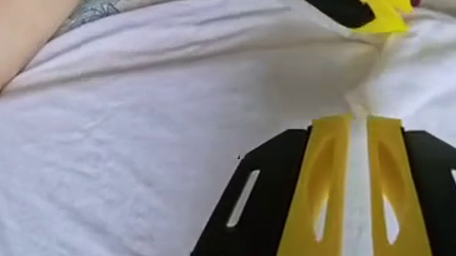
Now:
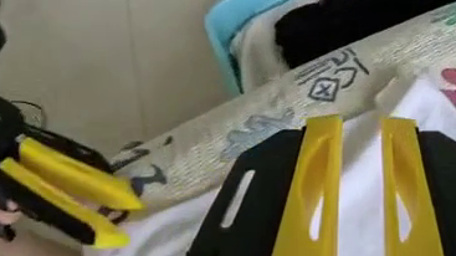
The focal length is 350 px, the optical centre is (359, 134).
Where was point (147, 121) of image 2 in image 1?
hidden
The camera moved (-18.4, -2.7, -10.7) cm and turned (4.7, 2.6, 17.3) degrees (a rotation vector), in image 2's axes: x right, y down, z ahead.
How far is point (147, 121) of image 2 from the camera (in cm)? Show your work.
Match in image 1: hidden, so can't triangulate
Estimated depth ~ 121.4 cm
